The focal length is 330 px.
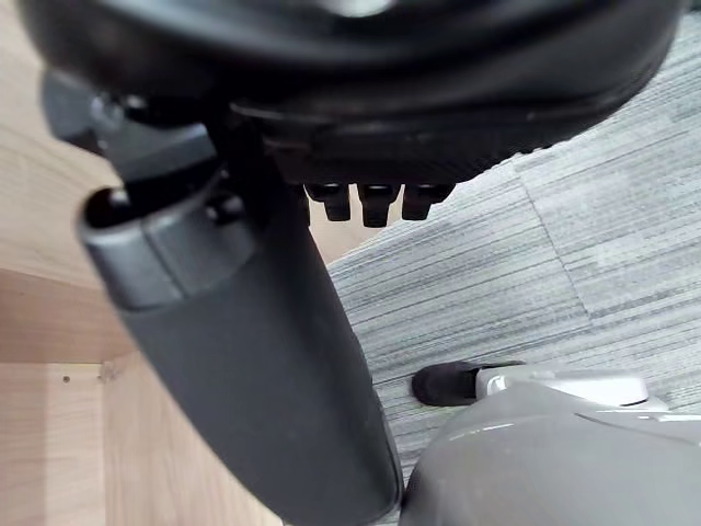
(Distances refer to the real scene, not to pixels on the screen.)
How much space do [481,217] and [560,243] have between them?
5.38 inches

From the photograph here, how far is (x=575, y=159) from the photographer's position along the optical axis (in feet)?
1.934

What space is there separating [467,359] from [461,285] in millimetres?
130

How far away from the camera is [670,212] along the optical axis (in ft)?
1.709

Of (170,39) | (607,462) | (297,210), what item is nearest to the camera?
(170,39)

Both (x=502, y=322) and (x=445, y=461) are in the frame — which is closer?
(x=445, y=461)

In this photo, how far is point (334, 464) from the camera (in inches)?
2.71

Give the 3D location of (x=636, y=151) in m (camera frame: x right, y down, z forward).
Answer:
(0.477, -0.197, 0.561)

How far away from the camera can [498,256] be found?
590 mm

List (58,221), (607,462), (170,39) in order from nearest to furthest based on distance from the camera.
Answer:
(170,39), (607,462), (58,221)

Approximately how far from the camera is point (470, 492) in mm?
115

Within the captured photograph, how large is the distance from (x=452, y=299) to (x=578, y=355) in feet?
0.676

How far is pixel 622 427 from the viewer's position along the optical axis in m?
0.130

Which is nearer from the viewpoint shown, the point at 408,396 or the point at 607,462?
the point at 607,462

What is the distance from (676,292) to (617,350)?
0.407ft

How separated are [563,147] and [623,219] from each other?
165 mm

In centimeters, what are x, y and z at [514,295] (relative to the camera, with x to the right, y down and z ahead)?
(26.8, 4.9, 56.6)

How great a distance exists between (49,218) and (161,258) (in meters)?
0.376

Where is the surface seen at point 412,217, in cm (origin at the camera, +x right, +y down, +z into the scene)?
(2.4, -2.2, 14.6)

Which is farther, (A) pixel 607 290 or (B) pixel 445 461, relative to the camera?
(A) pixel 607 290

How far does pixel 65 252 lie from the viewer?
0.351 meters

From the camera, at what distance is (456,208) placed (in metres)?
0.640

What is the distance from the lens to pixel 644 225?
52.9cm
